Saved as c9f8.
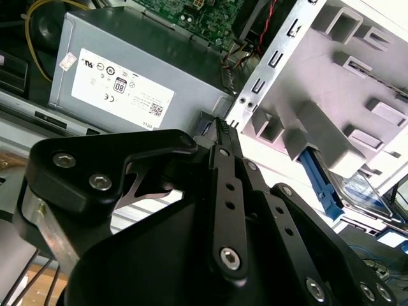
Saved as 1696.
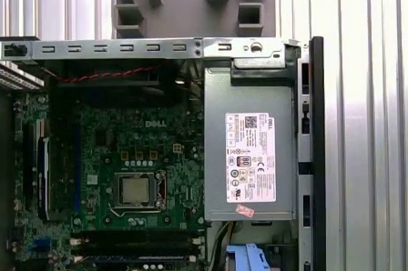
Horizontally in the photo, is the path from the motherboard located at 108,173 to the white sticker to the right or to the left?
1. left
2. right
2
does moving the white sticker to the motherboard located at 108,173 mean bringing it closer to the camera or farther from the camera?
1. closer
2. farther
2
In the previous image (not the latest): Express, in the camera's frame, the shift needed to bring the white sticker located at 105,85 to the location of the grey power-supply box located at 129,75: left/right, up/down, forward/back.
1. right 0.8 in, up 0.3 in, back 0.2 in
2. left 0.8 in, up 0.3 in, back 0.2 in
1
